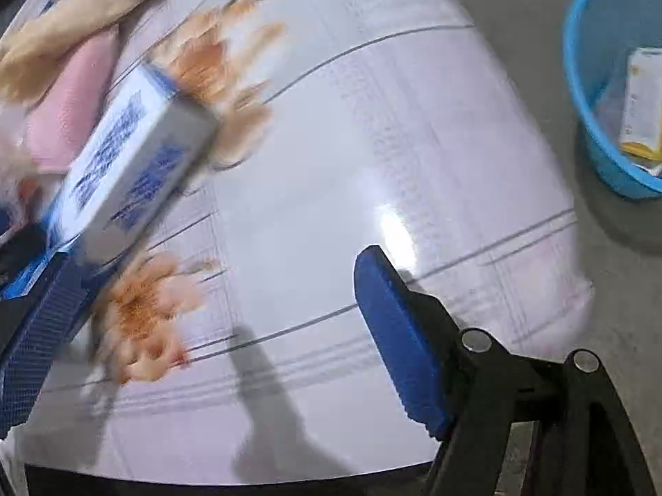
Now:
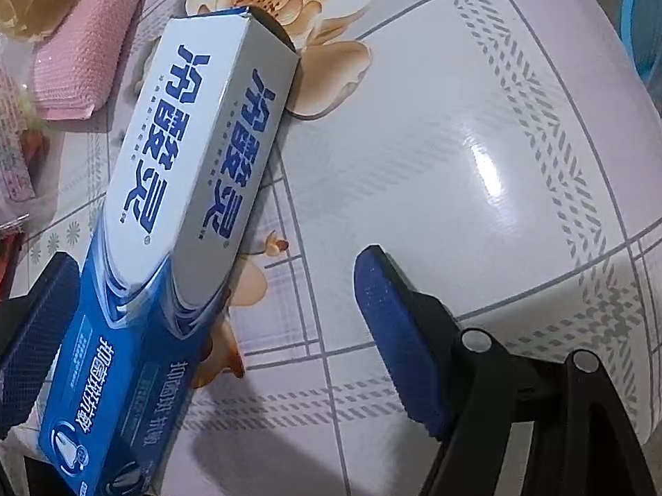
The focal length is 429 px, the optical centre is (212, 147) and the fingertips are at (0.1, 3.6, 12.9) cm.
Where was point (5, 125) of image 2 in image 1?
[5, 177]
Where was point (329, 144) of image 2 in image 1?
[243, 187]
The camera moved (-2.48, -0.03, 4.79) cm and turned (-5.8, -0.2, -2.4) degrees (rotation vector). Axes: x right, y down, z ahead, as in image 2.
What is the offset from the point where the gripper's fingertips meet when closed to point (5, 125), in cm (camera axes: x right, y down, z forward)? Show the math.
In image 1: (5, 177)
Lens distortion: too large to triangulate
Depth by eye ~ 24.2 cm
Right of the camera ~ -12.8 cm
Down from the camera ~ -1.3 cm
Offset = (right, down, depth) - fingertips = (-12.8, -1.3, 24.2) - (0.1, 3.6, 12.9) = (-12.9, -4.9, 11.3) cm
Is that point where the fingertips would close? no
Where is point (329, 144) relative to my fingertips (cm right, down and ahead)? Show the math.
In image 1: (243, 187)
Lens distortion: small
Without the rotation = (243, 187) rotated by (5.8, 0.2, 2.4) degrees = (244, 145)
Parallax in x = 244 - 329 = -85 px
Pixels from centre = 244 - 212 = 32 px
Depth = (focal length * move right - pixels from centre * move ahead) / parallax = (429 * (-2.48) - 32 * 4.79) / (-85) = (-1063.92 - 153.28) / (-85) = -1217.2 / (-85) = 14.3 cm
Right of the camera = (x - centre x) * depth / focal length = (329 - 212) * 14.3 / 429 = 3.9 cm
Down from the camera = (y - centre y) * depth / focal length = (144 - 147) * 14.3 / 429 = -0.1 cm
Offset = (right, down, depth) - fingertips = (3.9, -0.1, 14.3) - (0.1, 3.6, 12.9) = (3.8, -3.7, 1.4) cm
Is that point where the fingertips would close? no
